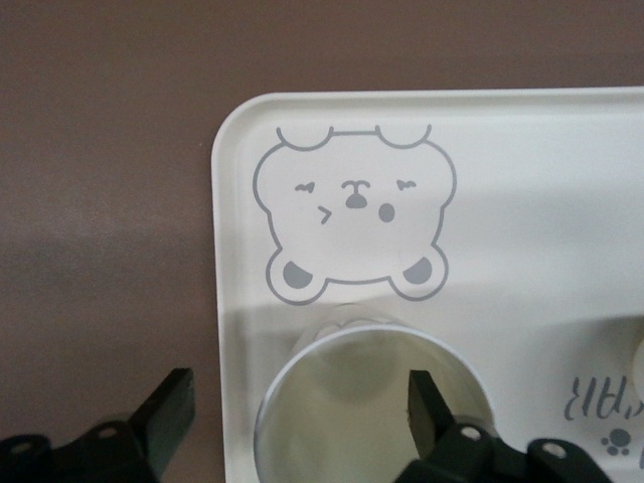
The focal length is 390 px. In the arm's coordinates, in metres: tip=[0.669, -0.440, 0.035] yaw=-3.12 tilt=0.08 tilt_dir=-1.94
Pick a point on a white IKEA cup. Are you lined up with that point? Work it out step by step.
White IKEA cup: pixel (332, 425)
Spot straight below the gripper: (302, 372)
Error right in the image ~ 0.013 m
Error up in the image ~ -0.024 m
Image right, in the arm's axes = (cos(yaw), sin(yaw)) = (cos(-3.12), sin(-3.12)) = (-1.000, -0.022)
Image up, in the arm's axes = (-sin(yaw), cos(yaw)) = (0.022, -1.000)
Move = error right * image right + error up * image up = 0.013 * (-1.000, -0.022) + (-0.024) * (0.022, -1.000) = (-0.014, 0.024) m
Target = tip + move = (0.669, -0.440) + (-0.014, 0.024) = (0.655, -0.416) m
Length of the move = sqrt((-0.014)**2 + 0.024**2) = 0.028 m
Lined up (within 0.02 m)? 0.028 >= 0.02, so no
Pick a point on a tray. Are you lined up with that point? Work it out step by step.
Tray: pixel (477, 215)
Spot straight below the gripper: (302, 372)
Error right in the image ~ 0.092 m
Error up in the image ~ 0.075 m
Image right, in the arm's axes = (cos(yaw), sin(yaw)) = (cos(-3.12), sin(-3.12)) = (-1.000, -0.022)
Image up, in the arm's axes = (-sin(yaw), cos(yaw)) = (0.022, -1.000)
Move = error right * image right + error up * image up = 0.092 * (-1.000, -0.022) + 0.075 * (0.022, -1.000) = (-0.090, -0.077) m
Target = tip + move = (0.669, -0.440) + (-0.090, -0.077) = (0.579, -0.517) m
Length of the move = sqrt((-0.090)**2 + (-0.077)**2) = 0.118 m
Lined up (within 0.02 m)? 0.118 >= 0.02, so no
